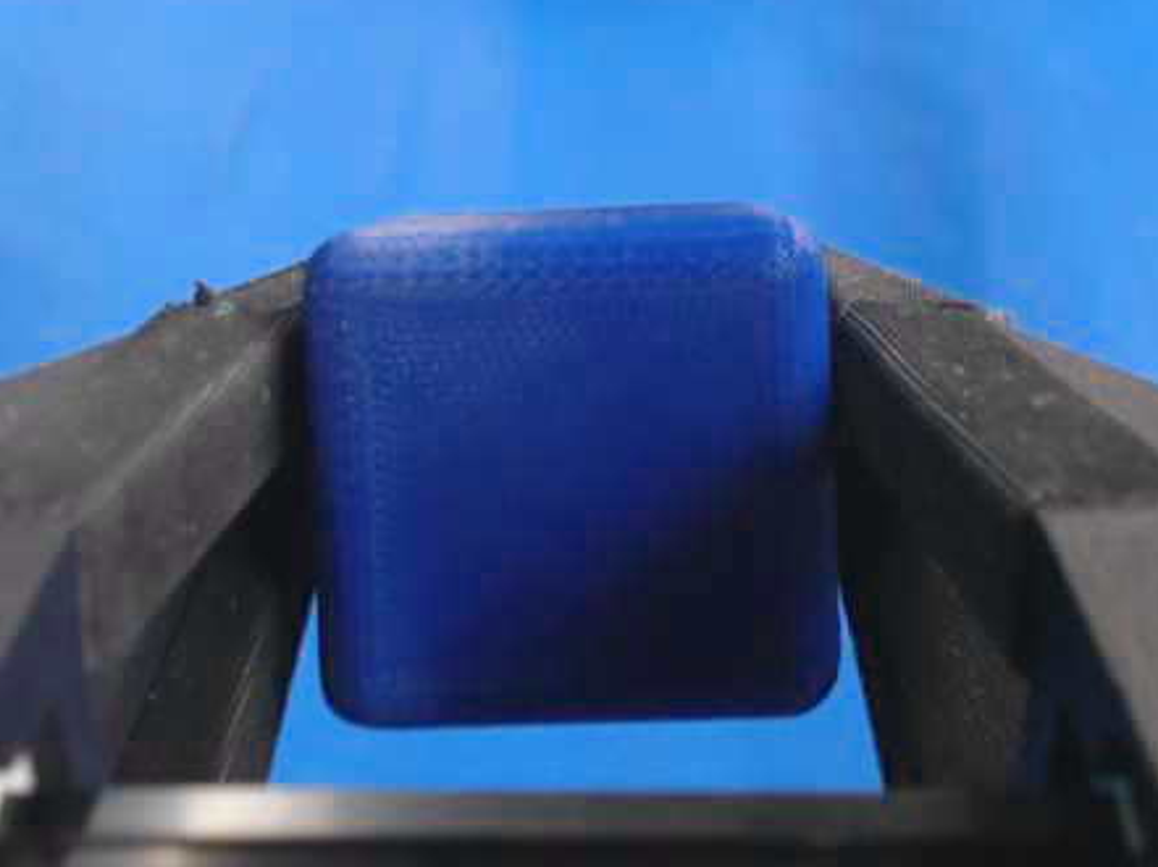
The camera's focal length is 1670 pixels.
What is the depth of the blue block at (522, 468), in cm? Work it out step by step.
Real size ≈ 4.2 cm
Opposite edges: (316, 475), (825, 458)
Apparent size = √((825 − 316)² + (475 − 458)²) = 509 px
Depth = focal length × real size / apparent size = 1670 × 4.2 / 509 = 13.8 cm
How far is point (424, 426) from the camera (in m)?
0.14
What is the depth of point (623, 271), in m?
0.14
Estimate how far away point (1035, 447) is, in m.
0.10
